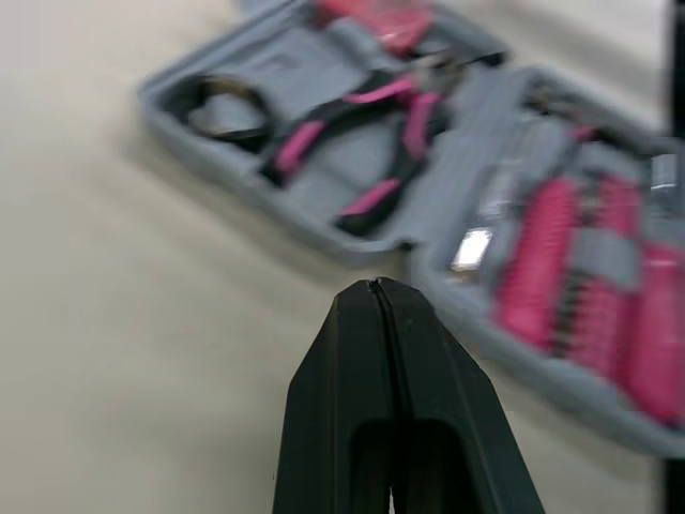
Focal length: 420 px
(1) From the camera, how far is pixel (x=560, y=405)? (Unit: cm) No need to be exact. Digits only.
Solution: 14
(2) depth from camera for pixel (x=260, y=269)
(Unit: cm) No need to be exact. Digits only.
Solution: 14
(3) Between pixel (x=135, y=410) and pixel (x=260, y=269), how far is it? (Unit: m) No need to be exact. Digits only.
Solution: 0.06
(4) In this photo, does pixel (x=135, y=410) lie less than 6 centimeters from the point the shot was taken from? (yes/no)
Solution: no
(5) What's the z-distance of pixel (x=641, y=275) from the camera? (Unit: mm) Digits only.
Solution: 174
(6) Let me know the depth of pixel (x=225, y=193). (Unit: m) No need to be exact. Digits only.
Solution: 0.15
